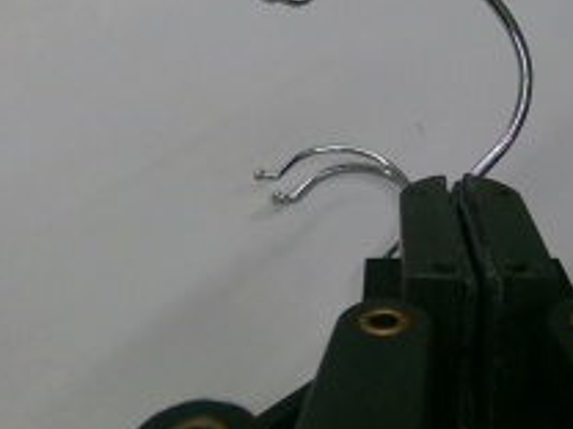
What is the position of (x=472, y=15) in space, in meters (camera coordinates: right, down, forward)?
(0.083, -0.090, 0.256)

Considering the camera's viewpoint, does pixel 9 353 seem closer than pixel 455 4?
Yes

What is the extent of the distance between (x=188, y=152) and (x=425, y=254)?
15.2 cm

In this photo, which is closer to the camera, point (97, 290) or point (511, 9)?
point (97, 290)

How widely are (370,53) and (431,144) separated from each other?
55mm

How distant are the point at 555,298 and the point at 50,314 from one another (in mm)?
156

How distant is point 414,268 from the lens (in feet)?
0.264

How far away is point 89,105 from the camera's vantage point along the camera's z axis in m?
0.241

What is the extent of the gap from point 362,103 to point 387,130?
17 mm

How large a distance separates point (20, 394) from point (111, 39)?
0.150 metres

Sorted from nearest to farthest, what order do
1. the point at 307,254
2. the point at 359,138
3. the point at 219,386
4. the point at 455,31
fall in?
the point at 219,386 < the point at 307,254 < the point at 359,138 < the point at 455,31

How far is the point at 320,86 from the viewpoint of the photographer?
0.237m

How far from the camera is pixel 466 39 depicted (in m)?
0.247

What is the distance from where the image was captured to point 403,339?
0.068 m

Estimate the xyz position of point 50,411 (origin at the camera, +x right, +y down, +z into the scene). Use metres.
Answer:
(-0.061, 0.052, 0.173)

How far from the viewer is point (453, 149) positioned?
0.695 ft

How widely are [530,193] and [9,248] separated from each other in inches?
6.70

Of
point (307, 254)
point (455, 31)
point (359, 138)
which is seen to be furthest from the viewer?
point (455, 31)

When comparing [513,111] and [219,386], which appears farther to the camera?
[513,111]

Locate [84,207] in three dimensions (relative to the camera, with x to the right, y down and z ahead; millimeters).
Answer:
(-65, -3, 212)

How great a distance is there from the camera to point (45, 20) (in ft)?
0.902

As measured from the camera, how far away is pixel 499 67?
0.234 meters

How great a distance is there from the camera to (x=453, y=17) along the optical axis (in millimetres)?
256
